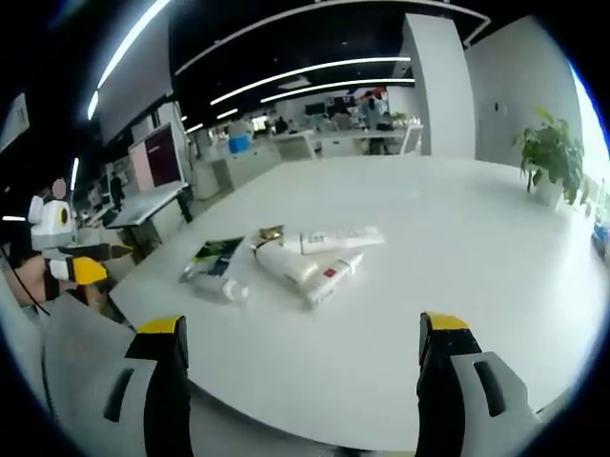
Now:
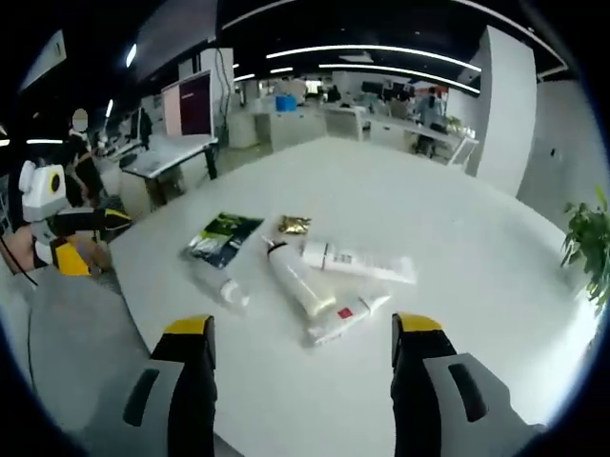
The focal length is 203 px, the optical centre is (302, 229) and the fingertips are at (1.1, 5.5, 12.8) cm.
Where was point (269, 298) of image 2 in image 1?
[263, 287]
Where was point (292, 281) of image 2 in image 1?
[279, 264]
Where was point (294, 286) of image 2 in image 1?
[282, 267]
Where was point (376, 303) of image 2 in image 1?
[353, 260]
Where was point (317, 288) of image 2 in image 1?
[301, 261]
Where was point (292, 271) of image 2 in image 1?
[278, 257]
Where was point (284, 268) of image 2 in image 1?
[270, 257]
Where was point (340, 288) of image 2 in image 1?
[320, 260]
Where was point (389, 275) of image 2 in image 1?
[358, 242]
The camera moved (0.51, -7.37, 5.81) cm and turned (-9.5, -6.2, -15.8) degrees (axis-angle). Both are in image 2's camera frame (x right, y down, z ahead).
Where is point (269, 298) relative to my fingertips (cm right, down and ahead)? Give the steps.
In image 1: (263, 287)
Lens distortion: small
With the camera's turn undone = (263, 287) rotated by (9.5, 6.2, 15.8) degrees = (277, 242)
Parallax in y = 242 − 298 = -56 px
Pixels from centre = 242 − 229 = 13 px
Depth = (focal length × move down − pixels from centre × move ahead) / parallax = (203 × (-7.37) − 13 × 5.81) / (-56) = (-1496.11 − 75.53) / (-56) = -1571.64 / (-56) = 28.1 cm
Right of the camera ≈ -4.8 cm
Down from the camera ≈ 10.2 cm
Offset = (right, down, depth) − fingertips = (-4.8, 10.2, 28.1) − (1.1, 5.5, 12.8) = (-5.9, 4.7, 15.3) cm
Between the fingers? no
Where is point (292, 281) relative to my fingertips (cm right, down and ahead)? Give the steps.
In image 1: (279, 264)
Lens distortion: small
With the camera's turn undone = (279, 264) rotated by (9.5, 6.2, 15.8) degrees = (297, 226)
Parallax in y = 226 − 281 = -55 px
Pixels from centre = 226 − 229 = -3 px
Depth = (focal length × move down − pixels from centre × move ahead) / parallax = (203 × (-7.37) − (-3) × 5.81) / (-55) = (-1496.11 − (-17.43)) / (-55) = -1478.68 / (-55) = 26.9 cm
Right of the camera ≈ -1.4 cm
Down from the camera ≈ 7.1 cm
Offset = (right, down, depth) − fingertips = (-1.4, 7.1, 26.9) − (1.1, 5.5, 12.8) = (-2.5, 1.6, 14.1) cm
Between the fingers? no
